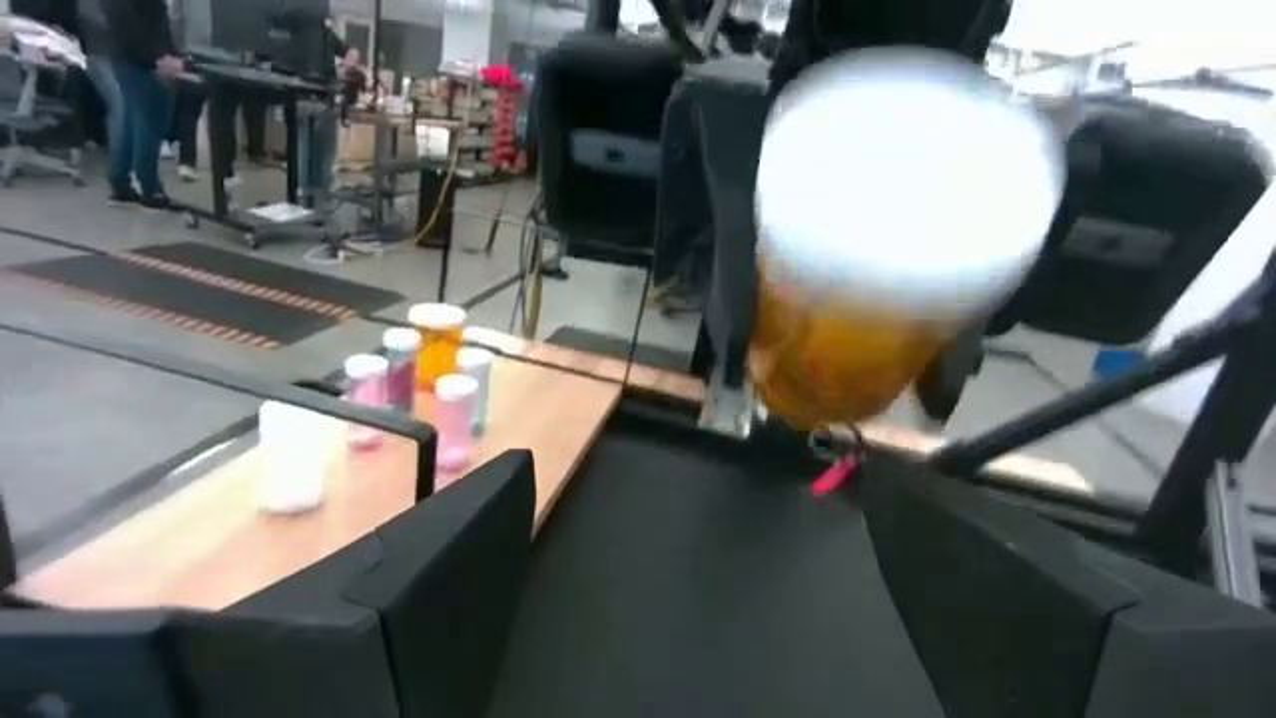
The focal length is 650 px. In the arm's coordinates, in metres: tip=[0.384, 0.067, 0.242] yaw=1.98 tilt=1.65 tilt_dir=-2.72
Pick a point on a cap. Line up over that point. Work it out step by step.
Cap: at (908, 170)
Going straight down, the gripper lands at: (703, 477)
Offset right in the picture ≈ 0.020 m
Offset up in the picture ≈ 0.001 m
Picture right, in the arm's axes = (cos(yaw), sin(yaw)) = (cos(1.98), sin(1.98)) = (-0.398, 0.917)
Picture up, in the arm's axes = (-sin(yaw), cos(yaw)) = (-0.917, -0.398)
Move = offset right × picture right + offset up × picture up = 0.020 × (-0.398, 0.917) + 0.001 × (-0.917, -0.398) = (-0.009, 0.018) m
Target = tip + move = (0.384, 0.067) + (-0.009, 0.018) = (0.375, 0.085) m
Length of the move = √((-0.009)² + 0.018²) = 0.02012 m
Lined up before moving (within 0.02 m)? 0.02012 ≥ 0.02, so no
